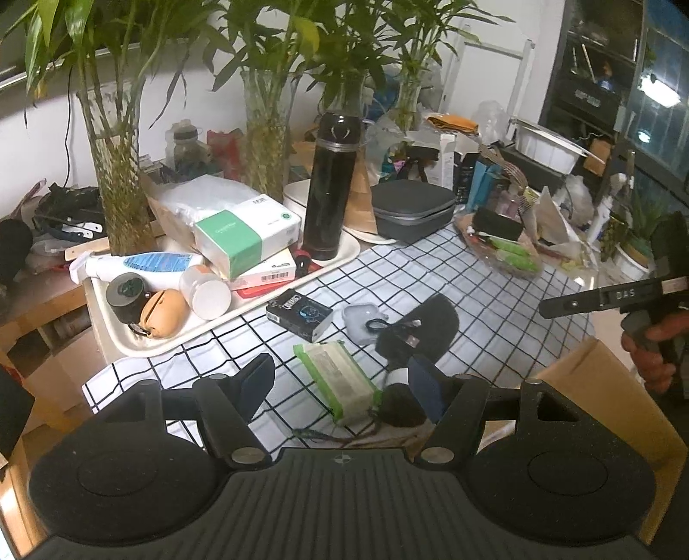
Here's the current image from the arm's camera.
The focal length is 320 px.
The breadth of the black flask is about 61 mm.
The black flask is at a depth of 419 mm.
